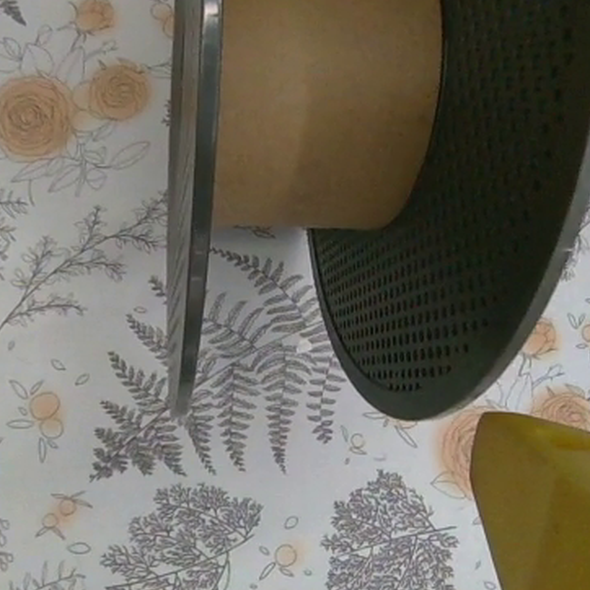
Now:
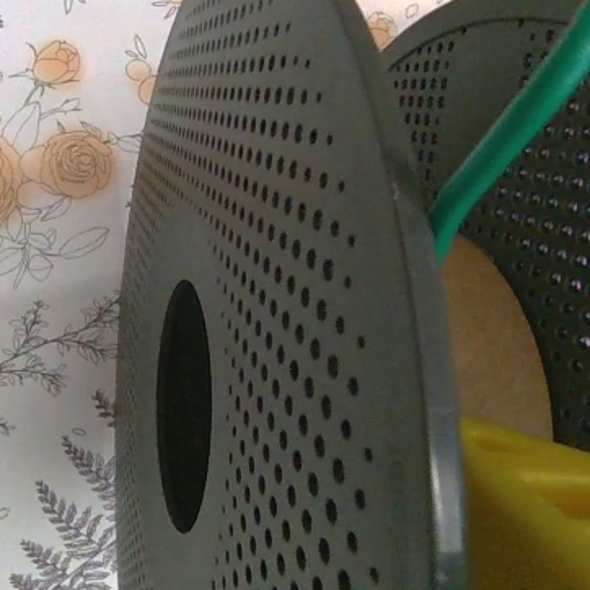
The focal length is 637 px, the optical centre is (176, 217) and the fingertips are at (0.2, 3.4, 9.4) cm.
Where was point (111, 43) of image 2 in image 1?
out of view
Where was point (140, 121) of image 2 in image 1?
[167, 52]
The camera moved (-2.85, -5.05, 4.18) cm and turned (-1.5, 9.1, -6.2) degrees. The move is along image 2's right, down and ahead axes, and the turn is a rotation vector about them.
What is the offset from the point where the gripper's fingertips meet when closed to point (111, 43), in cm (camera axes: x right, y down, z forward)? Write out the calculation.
Same point in image 1: out of view, so can't triangulate
Depth by eye ≈ 25.3 cm
Right of the camera = (x - centre x) × depth / focal length = (111 - 176) × 25.3 / 637 = -2.6 cm
Down from the camera = (y - centre y) × depth / focal length = (43 - 217) × 25.3 / 637 = -6.9 cm
Offset = (right, down, depth) - fingertips = (-2.6, -6.9, 25.3) - (0.2, 3.4, 9.4) = (-2.8, -10.3, 15.9) cm
Would closing now pinch that exact spot? no
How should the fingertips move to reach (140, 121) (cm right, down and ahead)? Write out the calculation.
Same point in image 1: (167, 52)
Lens distortion: small
Corrected for the turn = (167, 52) rotated by (1.5, -9.1, 6.2) degrees = (84, 26)
Parallax in y = 26 - 121 = -95 px
Pixels from centre = 26 - 217 = -191 px
Depth = (focal length × move down - pixels from centre × move ahead) / parallax = (637 × (-5.05) - (-191) × 4.18) / (-95) = (-3216.85 - (-798.38)) / (-95) = -2418.47 / (-95) = 25.5 cm
Right of the camera = (x - centre x) × depth / focal length = (140 - 176) × 25.5 / 637 = -1.4 cm
Down from the camera = (y - centre y) × depth / focal length = (121 - 217) × 25.5 / 637 = -3.8 cm
Offset = (right, down, depth) - fingertips = (-1.4, -3.8, 25.5) - (0.2, 3.4, 9.4) = (-1.6, -7.2, 16.1) cm
Would closing now pinch that exact spot? no
